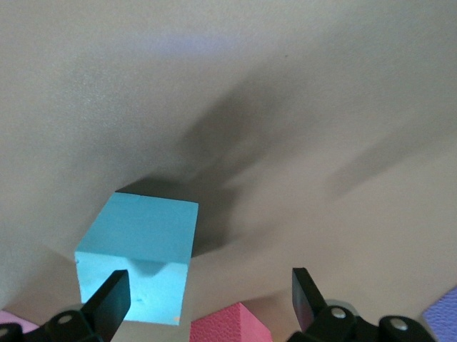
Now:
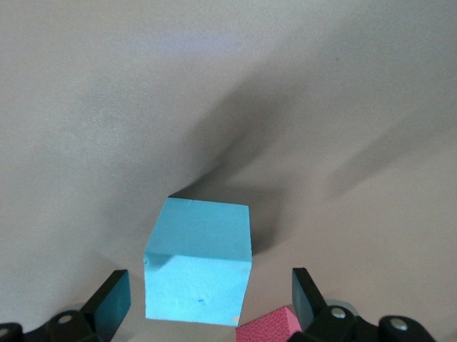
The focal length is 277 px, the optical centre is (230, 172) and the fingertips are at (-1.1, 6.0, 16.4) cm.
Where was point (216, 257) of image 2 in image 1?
[152, 257]
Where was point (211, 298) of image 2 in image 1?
[149, 298]
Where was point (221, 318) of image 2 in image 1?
[161, 318]
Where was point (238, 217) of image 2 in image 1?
[185, 216]
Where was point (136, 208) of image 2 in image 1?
[84, 201]
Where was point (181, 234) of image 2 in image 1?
[119, 233]
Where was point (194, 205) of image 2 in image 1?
[141, 201]
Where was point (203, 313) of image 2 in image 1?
[143, 313]
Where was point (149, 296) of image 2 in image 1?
[84, 295]
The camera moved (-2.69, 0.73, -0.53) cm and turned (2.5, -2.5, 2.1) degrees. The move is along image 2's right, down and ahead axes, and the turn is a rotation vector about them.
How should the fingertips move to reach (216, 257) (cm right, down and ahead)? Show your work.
In image 1: (152, 257)
Lens distortion: small
With the camera's turn undone = (152, 257) rotated by (-2.5, 2.5, -2.1) degrees = (167, 272)
Shift in x = 167 - 216 = -49 px
Pixels from centre = 167 - 230 = -63 px
Depth = (focal length * move right - pixels from centre * move ahead) / shift = (277 * (-2.69) - (-63) * (-0.53)) / (-49) = (-745.13 - 33.39) / (-49) = -778.52 / (-49) = 15.9 cm
Right of the camera = (x - centre x) * depth / focal length = (216 - 230) * 15.9 / 277 = -0.8 cm
Down from the camera = (y - centre y) * depth / focal length = (257 - 172) * 15.9 / 277 = 4.9 cm
Offset = (right, down, depth) - fingertips = (-0.8, 4.9, 15.9) - (-1.1, 6.0, 16.4) = (0.3, -1.1, -0.5) cm
Would the fingertips close on that exact spot? maybe
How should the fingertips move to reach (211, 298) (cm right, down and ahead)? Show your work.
In image 1: (149, 298)
Lens distortion: small
With the camera's turn undone = (149, 298) rotated by (-2.5, 2.5, -2.1) degrees = (165, 314)
Shift in x = 165 - 211 = -46 px
Pixels from centre = 165 - 230 = -65 px
Depth = (focal length * move right - pixels from centre * move ahead) / shift = (277 * (-2.69) - (-65) * (-0.53)) / (-46) = (-745.13 - 34.45) / (-46) = -779.58 / (-46) = 16.9 cm
Right of the camera = (x - centre x) * depth / focal length = (211 - 230) * 16.9 / 277 = -1.2 cm
Down from the camera = (y - centre y) * depth / focal length = (298 - 172) * 16.9 / 277 = 7.7 cm
Offset = (right, down, depth) - fingertips = (-1.2, 7.7, 16.9) - (-1.1, 6.0, 16.4) = (-0.1, 1.7, 0.5) cm
Would the fingertips close on that exact spot? no
